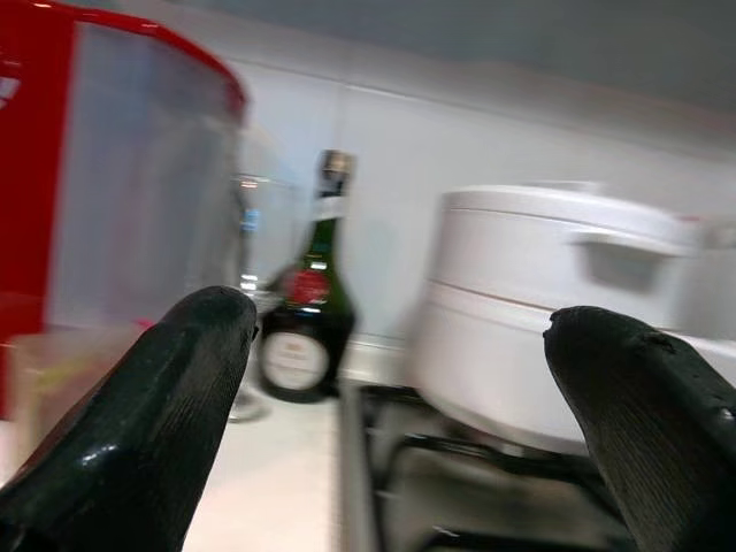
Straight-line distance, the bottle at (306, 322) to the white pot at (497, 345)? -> 19.0 cm
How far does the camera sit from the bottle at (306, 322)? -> 43.6 cm
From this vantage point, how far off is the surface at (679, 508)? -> 6.4 cm
